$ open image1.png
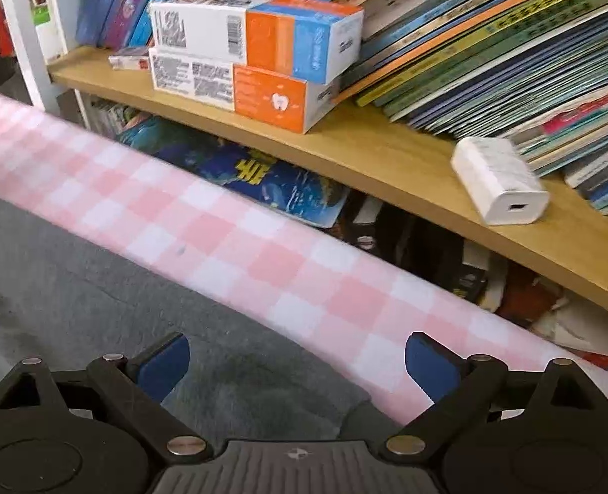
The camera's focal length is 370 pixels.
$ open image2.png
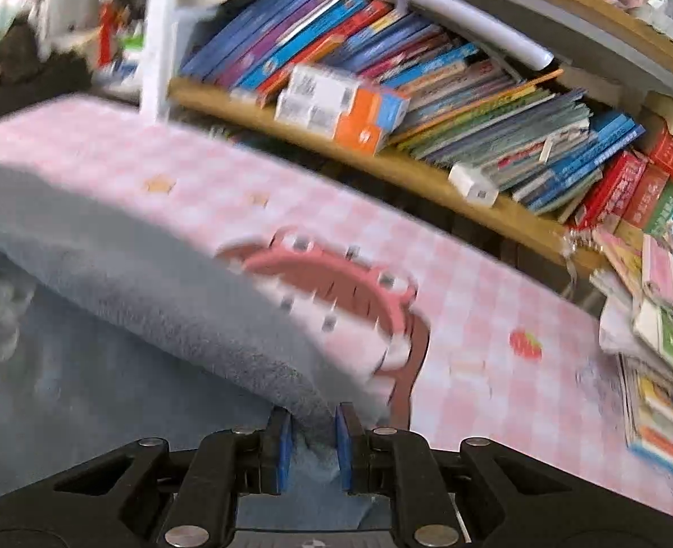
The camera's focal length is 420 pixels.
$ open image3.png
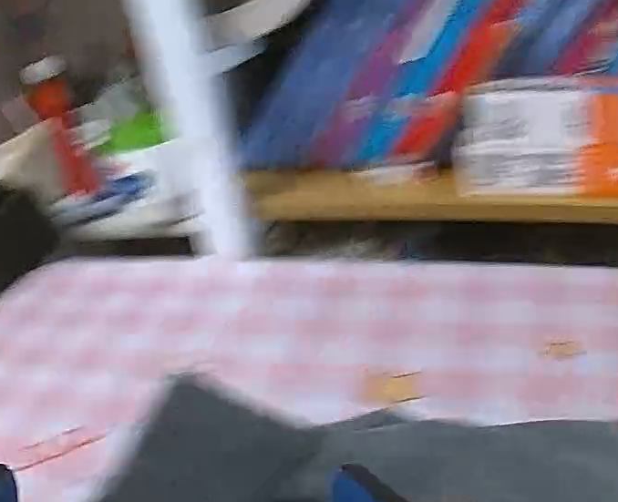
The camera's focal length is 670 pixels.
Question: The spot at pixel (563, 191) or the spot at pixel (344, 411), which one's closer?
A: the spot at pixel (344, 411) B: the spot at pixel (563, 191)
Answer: A

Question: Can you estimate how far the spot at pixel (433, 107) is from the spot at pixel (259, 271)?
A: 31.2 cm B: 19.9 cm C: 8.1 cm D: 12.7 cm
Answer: B

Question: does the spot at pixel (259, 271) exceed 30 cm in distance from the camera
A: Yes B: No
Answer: A

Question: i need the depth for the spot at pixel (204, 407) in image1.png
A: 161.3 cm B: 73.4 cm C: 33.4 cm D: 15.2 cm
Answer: D

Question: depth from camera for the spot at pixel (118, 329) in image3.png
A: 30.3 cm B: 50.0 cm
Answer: B

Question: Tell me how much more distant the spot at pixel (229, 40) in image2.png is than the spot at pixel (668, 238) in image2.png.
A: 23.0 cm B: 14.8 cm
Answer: B

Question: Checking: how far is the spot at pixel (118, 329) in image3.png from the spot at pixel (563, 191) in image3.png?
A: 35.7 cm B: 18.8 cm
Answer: A

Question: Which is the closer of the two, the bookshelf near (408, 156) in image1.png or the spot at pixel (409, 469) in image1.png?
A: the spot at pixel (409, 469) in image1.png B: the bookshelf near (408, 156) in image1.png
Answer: A

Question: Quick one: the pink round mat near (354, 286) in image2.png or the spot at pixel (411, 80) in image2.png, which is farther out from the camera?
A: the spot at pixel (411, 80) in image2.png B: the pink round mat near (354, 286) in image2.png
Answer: A

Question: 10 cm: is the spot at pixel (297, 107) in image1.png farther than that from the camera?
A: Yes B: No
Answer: A

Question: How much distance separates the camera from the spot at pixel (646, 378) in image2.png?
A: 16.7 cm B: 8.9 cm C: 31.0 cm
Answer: C

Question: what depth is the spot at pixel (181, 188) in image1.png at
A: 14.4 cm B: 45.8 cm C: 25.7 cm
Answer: C

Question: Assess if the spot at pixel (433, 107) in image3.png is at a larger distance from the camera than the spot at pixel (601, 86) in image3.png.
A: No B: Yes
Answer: B

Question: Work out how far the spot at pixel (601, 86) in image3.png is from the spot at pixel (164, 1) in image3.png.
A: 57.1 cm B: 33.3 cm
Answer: B

